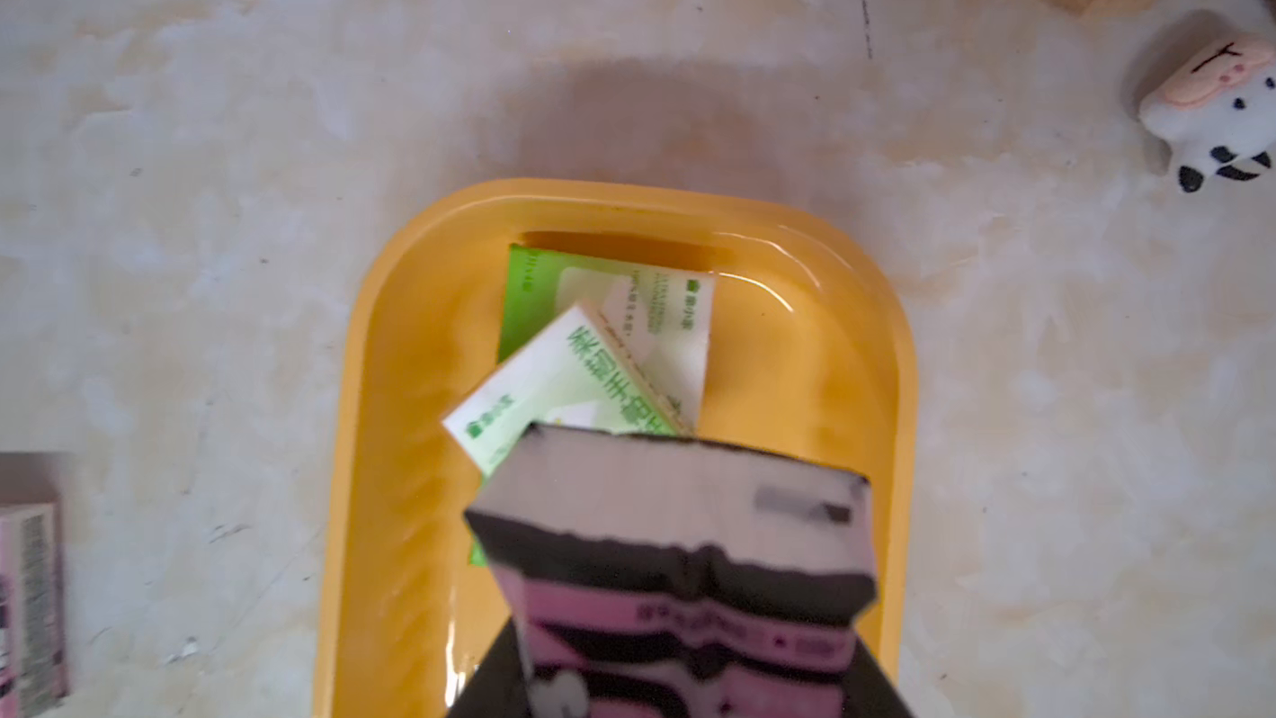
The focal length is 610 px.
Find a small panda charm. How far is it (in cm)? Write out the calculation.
Position in the image: (1229, 117)
Edge pixels: (1193, 55), (1269, 150)
Size in the image = sqrt((1269 - 1193)^2 + (150 - 55)^2) = 122 px
Physical size: about 4.4 cm
Distance = focal length * physical size / size in the image = 610 * 4.4 / 122 = 22.0 cm
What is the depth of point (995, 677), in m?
0.245
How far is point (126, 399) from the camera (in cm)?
23.9
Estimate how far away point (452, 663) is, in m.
0.238
